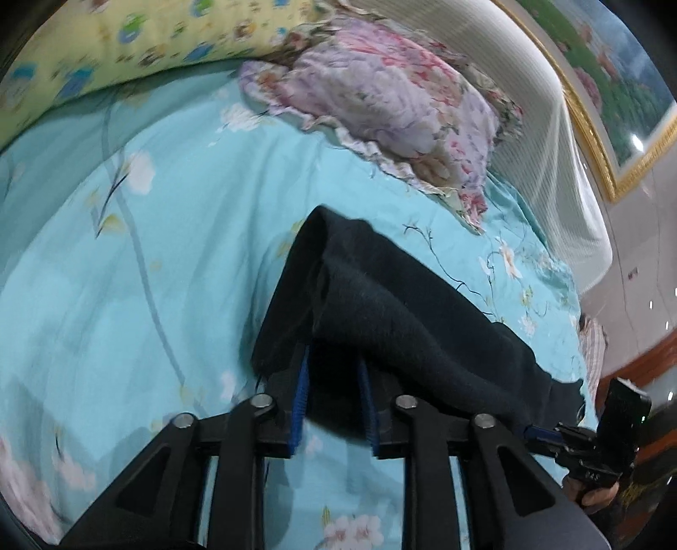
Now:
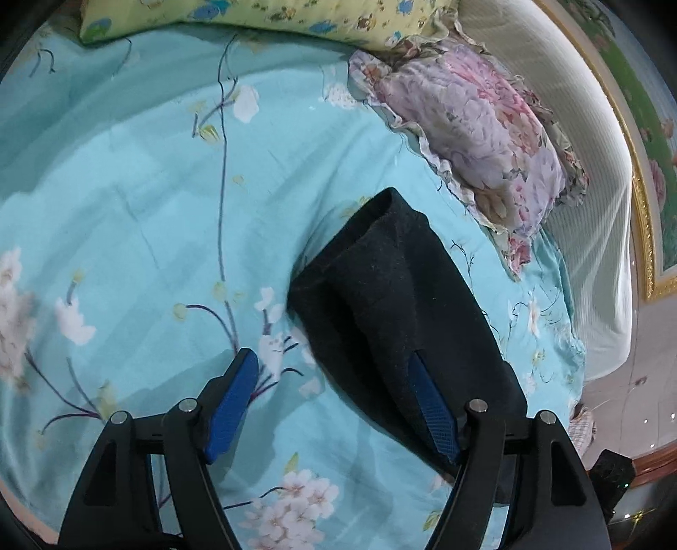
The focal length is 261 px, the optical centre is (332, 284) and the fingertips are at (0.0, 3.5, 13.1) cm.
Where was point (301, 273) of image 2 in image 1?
[257, 340]
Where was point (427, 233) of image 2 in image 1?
[374, 238]
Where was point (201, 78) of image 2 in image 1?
[88, 162]
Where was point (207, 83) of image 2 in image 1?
[94, 166]
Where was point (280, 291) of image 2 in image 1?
[240, 372]
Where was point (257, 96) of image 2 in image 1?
[151, 157]
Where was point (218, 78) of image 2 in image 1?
[104, 155]
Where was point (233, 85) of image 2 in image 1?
[121, 157]
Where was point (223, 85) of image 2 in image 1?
[113, 161]
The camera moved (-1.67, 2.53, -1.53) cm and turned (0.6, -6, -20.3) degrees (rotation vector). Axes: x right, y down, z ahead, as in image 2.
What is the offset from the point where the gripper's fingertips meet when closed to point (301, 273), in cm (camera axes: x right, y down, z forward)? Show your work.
In image 1: (257, 340)
Lens distortion: small
Without the rotation = (257, 340) rotated by (-0.6, 6, 20.3) degrees = (270, 317)
Parallax in y = 317 − 273 = 44 px
Pixels from centre = 317 − 284 = 33 px
Depth = (focal length × move down − pixels from centre × move ahead) / parallax = (261 × 2.53 − 33 × (-1.53)) / 44 = (660.33 − (-50.49)) / 44 = 710.82 / 44 = 16.2 cm
Right of the camera = (x − centre x) × depth / focal length = (301 − 332) × 16.2 / 261 = -1.9 cm
Down from the camera = (y − centre y) × depth / focal length = (273 − 284) × 16.2 / 261 = -0.7 cm
From the fingertips = (right, down, depth) − fingertips = (-1.9, -0.7, 16.2) − (0.0, 3.5, 13.1) = (-1.9, -4.2, 3.1) cm
Between the fingers? no
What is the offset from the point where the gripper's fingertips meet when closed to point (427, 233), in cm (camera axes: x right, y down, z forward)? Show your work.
In image 1: (374, 238)
Lens distortion: too large to triangulate
Depth ≈ 19.1 cm
Right of the camera ≈ 7.3 cm
Down from the camera ≈ -4.0 cm
From the fingertips = (right, down, depth) − fingertips = (7.3, -4.0, 19.1) − (0.0, 3.5, 13.1) = (7.3, -7.5, 6.0) cm
Between the fingers? no
